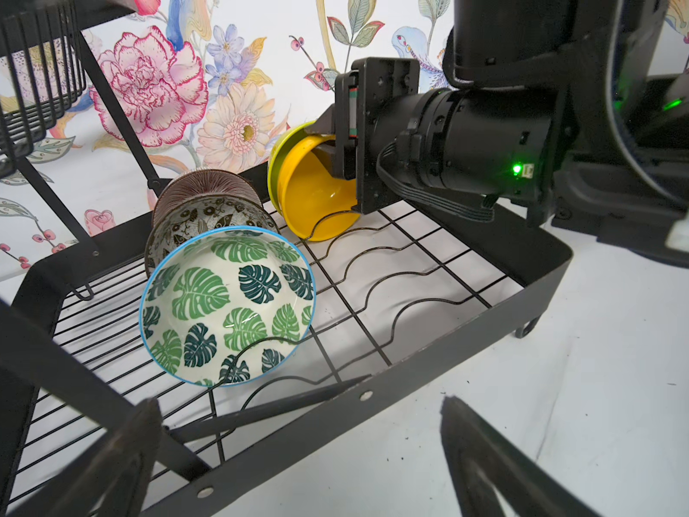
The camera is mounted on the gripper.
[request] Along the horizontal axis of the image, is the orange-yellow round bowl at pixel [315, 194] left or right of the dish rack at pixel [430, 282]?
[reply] left
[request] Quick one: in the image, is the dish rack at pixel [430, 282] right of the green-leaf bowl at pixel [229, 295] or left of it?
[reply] right
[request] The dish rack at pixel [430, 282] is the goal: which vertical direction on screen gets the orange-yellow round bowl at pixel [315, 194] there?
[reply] down
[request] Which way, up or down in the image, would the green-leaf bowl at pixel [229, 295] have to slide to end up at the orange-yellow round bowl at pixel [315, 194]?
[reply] up
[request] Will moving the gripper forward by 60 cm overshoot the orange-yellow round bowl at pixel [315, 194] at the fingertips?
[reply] Yes
